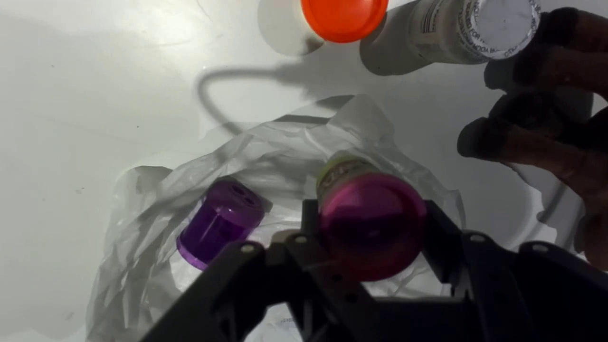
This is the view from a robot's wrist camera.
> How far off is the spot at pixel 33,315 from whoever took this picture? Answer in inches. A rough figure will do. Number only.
12
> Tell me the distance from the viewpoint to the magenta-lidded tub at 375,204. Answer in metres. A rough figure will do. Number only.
0.15
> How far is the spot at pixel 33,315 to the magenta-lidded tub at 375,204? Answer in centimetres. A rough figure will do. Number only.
33
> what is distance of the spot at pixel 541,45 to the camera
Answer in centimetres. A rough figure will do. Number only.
25
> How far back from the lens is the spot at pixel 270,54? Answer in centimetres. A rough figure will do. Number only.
26
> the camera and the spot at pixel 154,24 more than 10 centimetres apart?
Yes.
